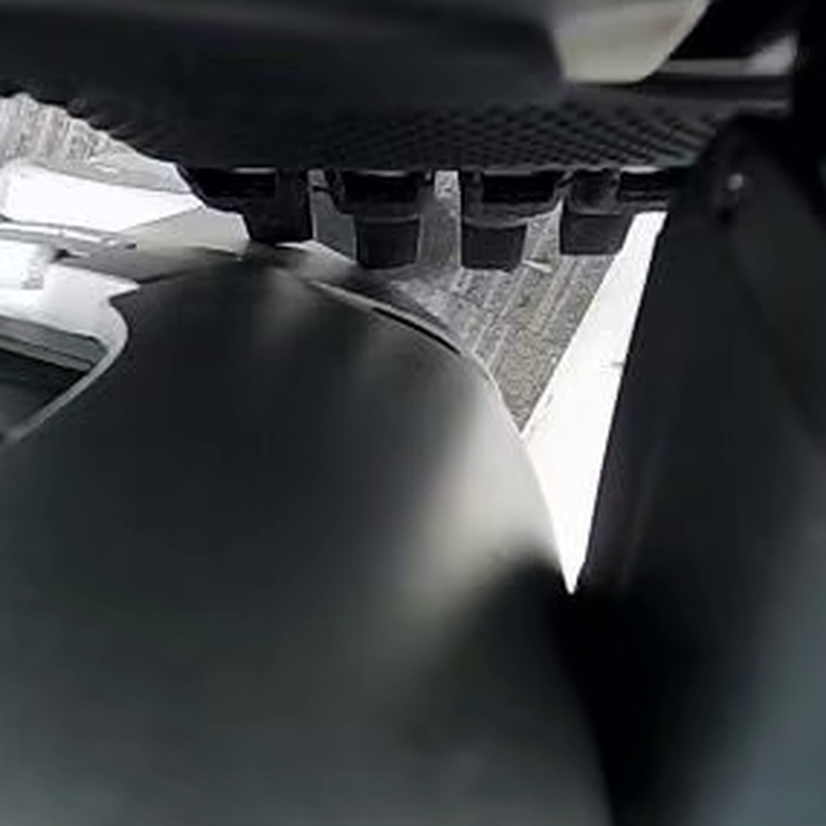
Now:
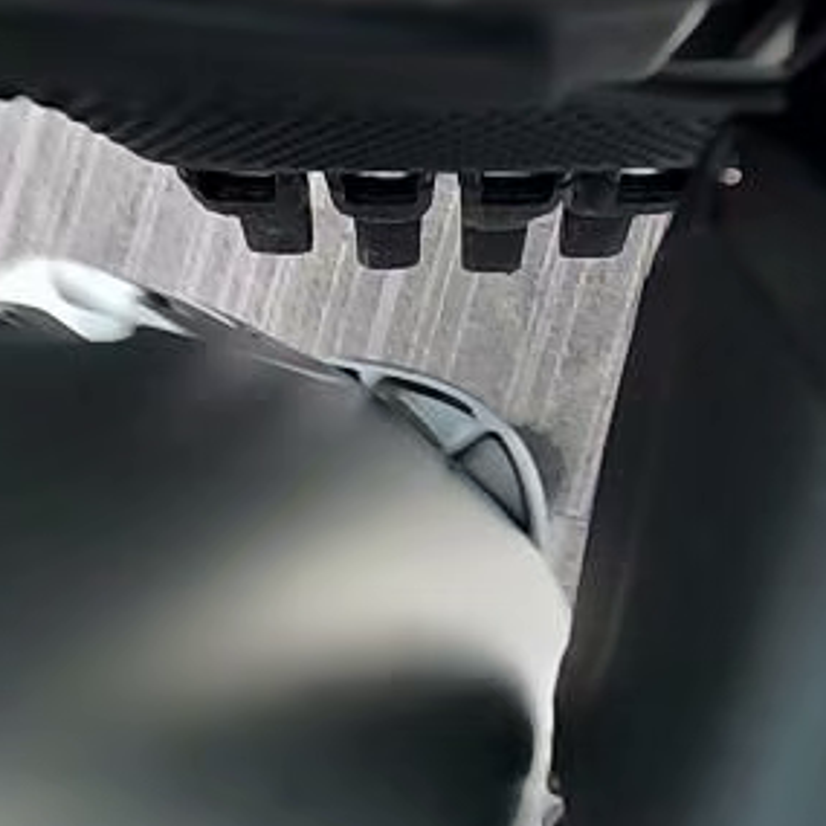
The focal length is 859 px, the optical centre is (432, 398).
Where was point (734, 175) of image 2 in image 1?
on the gripper
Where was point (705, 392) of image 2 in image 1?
on the gripper
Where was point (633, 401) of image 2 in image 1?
on the gripper
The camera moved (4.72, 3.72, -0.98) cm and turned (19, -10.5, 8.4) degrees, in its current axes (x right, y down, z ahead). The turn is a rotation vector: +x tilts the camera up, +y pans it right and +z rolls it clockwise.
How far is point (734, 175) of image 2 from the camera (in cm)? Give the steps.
Same point in image 1: it moves with the camera, so can't triangulate
Depth by eye ~ 5.5 cm
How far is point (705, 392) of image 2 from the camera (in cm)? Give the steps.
Same point in image 1: it moves with the camera, so can't triangulate
Depth by eye ~ 5.6 cm
